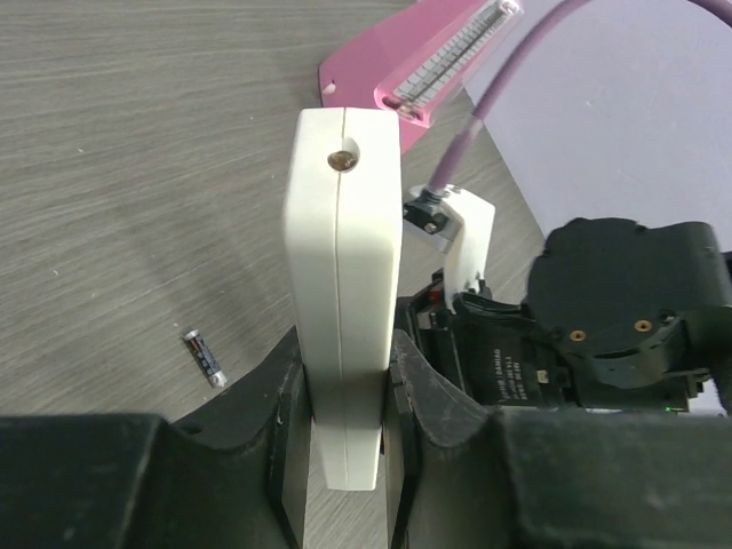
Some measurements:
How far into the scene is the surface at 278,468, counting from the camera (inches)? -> 3.2 in.
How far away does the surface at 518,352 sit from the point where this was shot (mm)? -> 261 mm.
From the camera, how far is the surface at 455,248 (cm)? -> 27.6 cm.
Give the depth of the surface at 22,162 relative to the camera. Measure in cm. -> 29.8 cm.
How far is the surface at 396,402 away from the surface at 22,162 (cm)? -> 31.3 cm.
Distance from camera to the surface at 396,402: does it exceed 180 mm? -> No.
